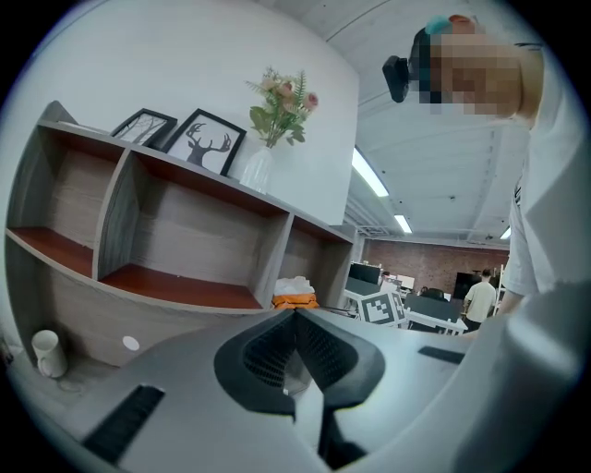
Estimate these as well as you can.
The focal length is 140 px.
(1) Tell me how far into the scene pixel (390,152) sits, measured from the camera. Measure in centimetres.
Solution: 167.3
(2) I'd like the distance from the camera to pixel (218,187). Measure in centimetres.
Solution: 22.8
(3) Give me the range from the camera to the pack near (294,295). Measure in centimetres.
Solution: 33.2
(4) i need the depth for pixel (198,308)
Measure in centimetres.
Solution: 19.3
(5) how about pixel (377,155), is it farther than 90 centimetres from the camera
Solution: yes
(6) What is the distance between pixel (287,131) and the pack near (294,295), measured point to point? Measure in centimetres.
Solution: 42.3
